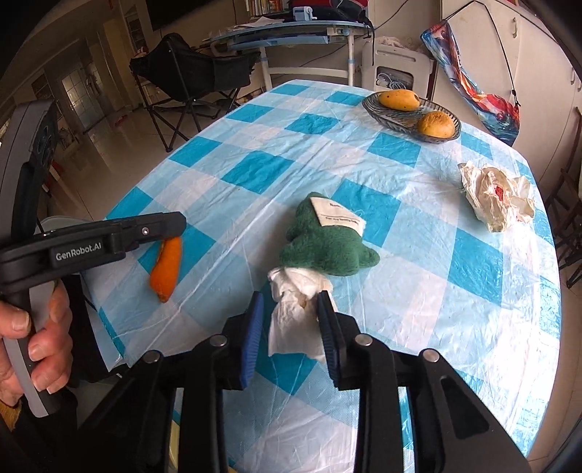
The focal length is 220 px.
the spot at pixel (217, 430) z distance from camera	4.0 cm
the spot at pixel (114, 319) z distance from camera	13.1 cm
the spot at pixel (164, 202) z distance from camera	20.2 cm
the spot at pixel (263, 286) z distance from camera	14.3 cm
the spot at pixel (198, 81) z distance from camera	71.4 cm
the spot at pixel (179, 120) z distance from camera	88.2 cm
